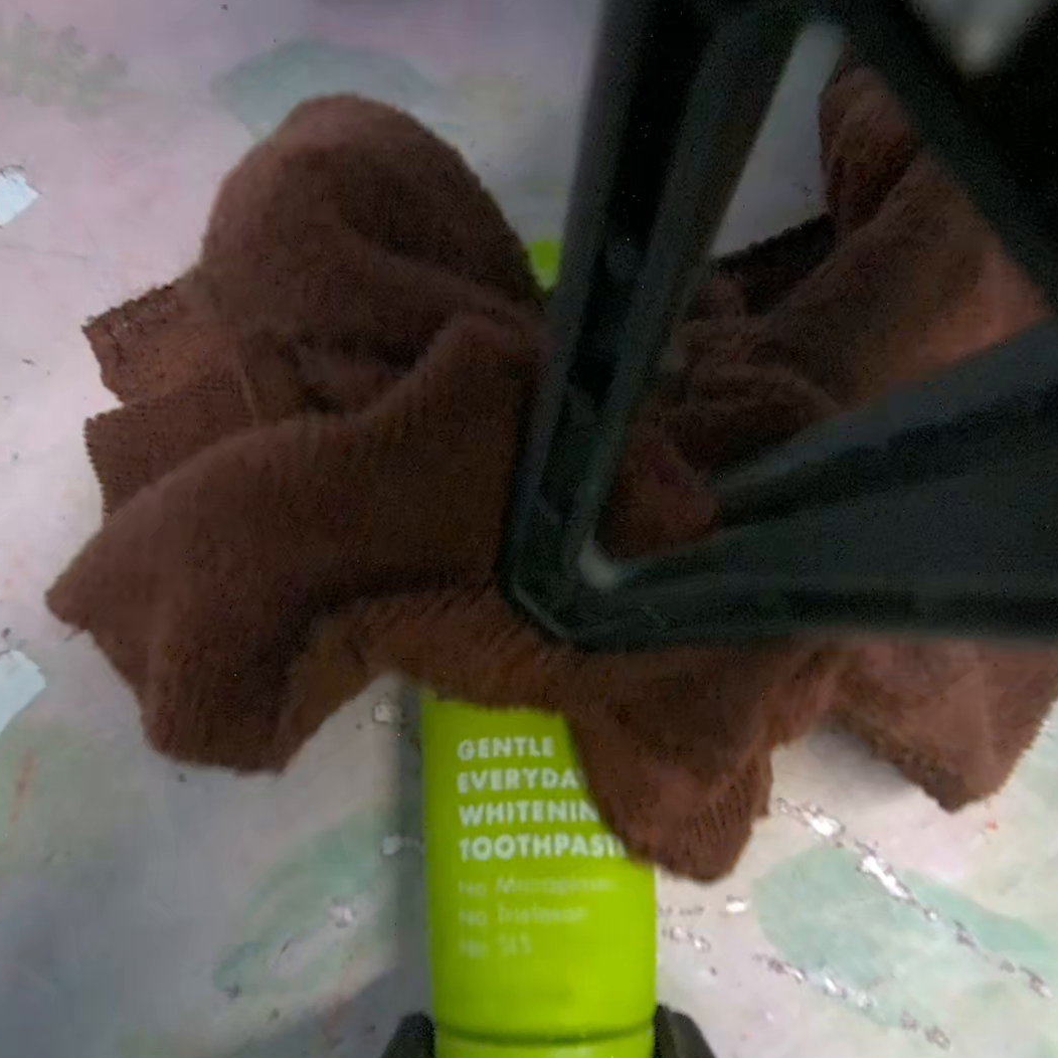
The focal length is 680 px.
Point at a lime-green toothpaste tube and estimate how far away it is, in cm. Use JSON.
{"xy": [541, 900], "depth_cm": 8.3}
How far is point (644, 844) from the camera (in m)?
0.085
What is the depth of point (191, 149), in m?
0.133
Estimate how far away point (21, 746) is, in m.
0.106
